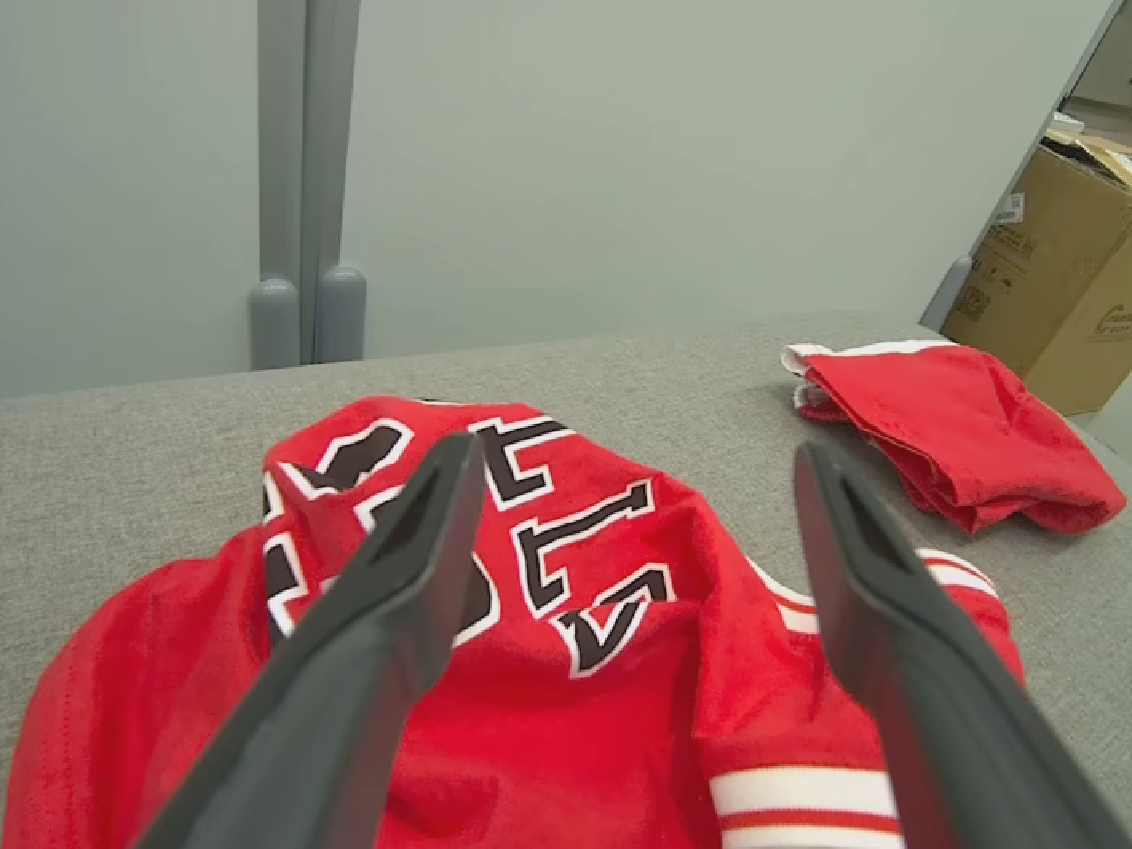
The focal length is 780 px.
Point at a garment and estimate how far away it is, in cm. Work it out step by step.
Position in the image: (987, 450)
Opposite edges: (851, 348), (1081, 531)
Size in the image = √((1081 − 851)² + (531 − 348)²) = 294 px
True size ≈ 15.6 cm
Distance = focal length × true size / size in the image = 780 × 15.6 / 294 = 41.4 cm
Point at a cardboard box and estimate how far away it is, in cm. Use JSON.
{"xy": [1086, 270], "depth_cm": 110.5}
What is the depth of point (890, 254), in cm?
106.8
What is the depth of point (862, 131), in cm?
89.3
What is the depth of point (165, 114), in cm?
52.5
